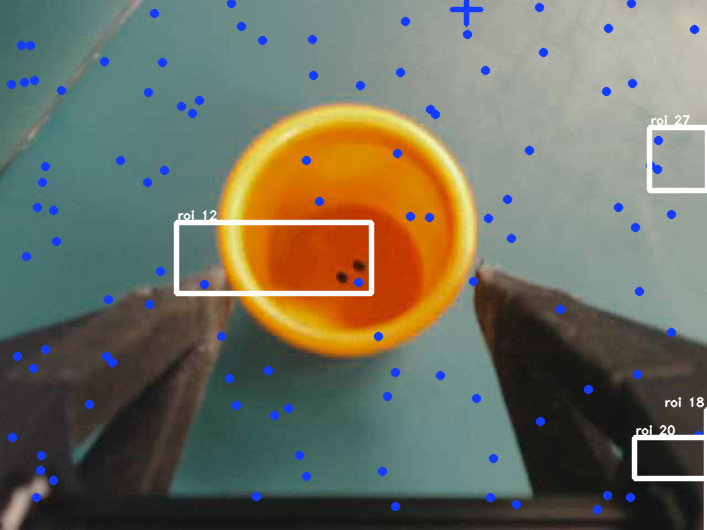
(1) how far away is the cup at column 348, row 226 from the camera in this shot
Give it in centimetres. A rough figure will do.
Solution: 18 cm.
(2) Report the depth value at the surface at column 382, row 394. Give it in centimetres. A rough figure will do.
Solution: 19 cm.
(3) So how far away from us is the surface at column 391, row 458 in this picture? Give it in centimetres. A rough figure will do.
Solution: 19 cm.
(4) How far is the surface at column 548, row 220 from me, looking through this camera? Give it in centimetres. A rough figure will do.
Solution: 21 cm.
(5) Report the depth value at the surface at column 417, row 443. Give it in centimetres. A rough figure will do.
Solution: 19 cm.
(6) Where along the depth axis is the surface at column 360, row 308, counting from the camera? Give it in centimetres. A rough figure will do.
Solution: 18 cm.
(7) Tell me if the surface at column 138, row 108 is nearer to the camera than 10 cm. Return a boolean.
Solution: False
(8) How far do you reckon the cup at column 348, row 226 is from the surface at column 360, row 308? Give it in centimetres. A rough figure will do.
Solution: 2 cm.
